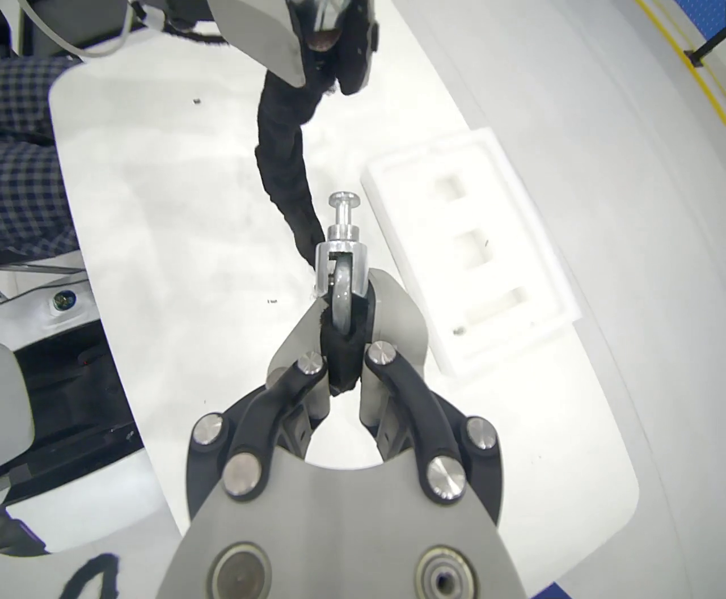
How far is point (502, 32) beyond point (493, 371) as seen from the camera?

about 0.903 m

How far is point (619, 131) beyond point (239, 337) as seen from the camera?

about 0.912 m

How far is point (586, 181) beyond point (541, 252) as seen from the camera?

about 0.818 m

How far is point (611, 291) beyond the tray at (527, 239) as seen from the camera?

about 0.728 m

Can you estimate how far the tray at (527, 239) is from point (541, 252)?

about 0.027 m

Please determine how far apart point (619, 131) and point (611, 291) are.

about 0.873 m

